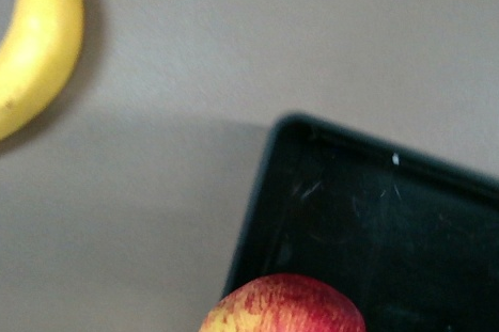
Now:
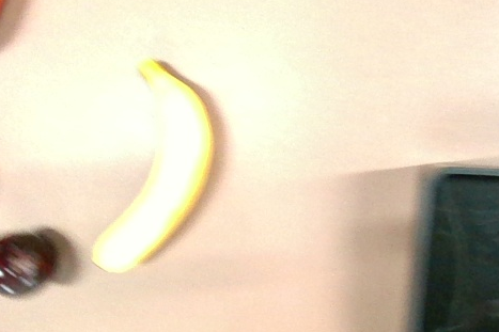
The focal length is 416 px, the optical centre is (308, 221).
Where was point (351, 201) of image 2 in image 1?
[223, 151]
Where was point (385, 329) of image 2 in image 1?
hidden
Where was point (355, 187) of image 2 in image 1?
[231, 136]
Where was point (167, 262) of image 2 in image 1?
[0, 167]
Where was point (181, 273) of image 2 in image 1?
[14, 185]
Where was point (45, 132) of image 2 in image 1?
out of view
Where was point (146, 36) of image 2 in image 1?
out of view
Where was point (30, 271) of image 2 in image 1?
out of view
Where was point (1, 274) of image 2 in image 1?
out of view
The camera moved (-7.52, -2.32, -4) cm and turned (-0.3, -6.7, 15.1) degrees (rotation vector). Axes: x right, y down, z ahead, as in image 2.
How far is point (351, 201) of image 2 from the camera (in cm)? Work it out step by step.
In image 1: (223, 151)
Lens distortion: small
Corrected for the turn = (223, 151) rotated by (0.3, 6.7, -15.1) degrees = (257, 168)
Disparity in x = 257 - 351 = -94 px
Pixels from centre = 257 - 308 = -51 px
Depth = (focal length · move right - pixels from centre · move ahead) / disparity = (416 · (-7.52) - (-51) · (-4)) / (-94) = (-3128.32 - 204) / (-94) = -3332.32 / (-94) = 35.5 cm
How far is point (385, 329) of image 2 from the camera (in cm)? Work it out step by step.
In image 1: hidden, so can't triangulate
Depth by eye ≈ 37.9 cm
